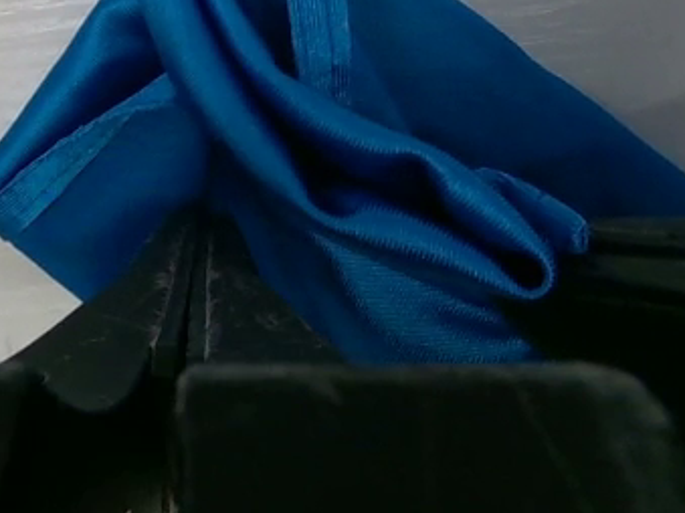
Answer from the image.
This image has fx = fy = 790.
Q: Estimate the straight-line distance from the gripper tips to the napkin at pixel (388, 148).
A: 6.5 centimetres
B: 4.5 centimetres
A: B
